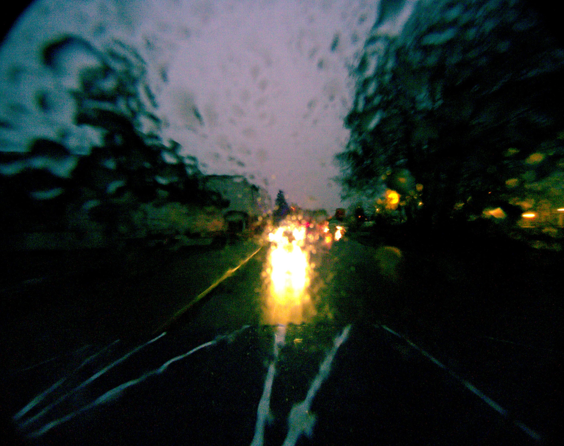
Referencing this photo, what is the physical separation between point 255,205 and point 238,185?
7999 mm

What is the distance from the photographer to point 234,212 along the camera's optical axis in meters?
31.7

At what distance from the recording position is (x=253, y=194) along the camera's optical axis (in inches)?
1469

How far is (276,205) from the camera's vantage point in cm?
7742

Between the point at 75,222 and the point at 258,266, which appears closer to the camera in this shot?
the point at 258,266

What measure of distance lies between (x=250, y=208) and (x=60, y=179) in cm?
2237

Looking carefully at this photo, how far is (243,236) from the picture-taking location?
22632 millimetres

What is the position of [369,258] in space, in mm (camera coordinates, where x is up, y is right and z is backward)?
(-1576, 4082, -9397)

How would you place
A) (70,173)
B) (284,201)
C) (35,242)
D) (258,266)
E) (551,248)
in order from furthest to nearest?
(284,201) > (70,173) > (35,242) > (551,248) > (258,266)

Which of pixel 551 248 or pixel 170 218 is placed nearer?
pixel 551 248

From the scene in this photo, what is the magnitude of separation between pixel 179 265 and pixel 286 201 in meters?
71.5

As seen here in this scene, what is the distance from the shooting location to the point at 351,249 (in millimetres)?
12840

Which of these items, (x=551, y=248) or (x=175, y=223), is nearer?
(x=551, y=248)

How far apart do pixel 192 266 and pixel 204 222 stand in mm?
11646

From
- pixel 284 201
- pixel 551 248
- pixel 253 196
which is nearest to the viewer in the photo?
pixel 551 248

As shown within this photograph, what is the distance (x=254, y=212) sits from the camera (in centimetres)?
3751

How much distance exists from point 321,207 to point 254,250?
25300mm

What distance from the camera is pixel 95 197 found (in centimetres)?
1415

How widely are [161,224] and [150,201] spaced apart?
74.7 inches

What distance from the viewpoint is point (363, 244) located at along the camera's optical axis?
15347 millimetres

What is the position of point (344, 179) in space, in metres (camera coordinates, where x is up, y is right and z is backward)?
(3.28, 4.40, -14.08)

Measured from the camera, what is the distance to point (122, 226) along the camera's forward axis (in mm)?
6062

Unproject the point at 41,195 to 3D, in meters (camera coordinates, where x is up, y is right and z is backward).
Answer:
(2.39, -19.65, -16.14)
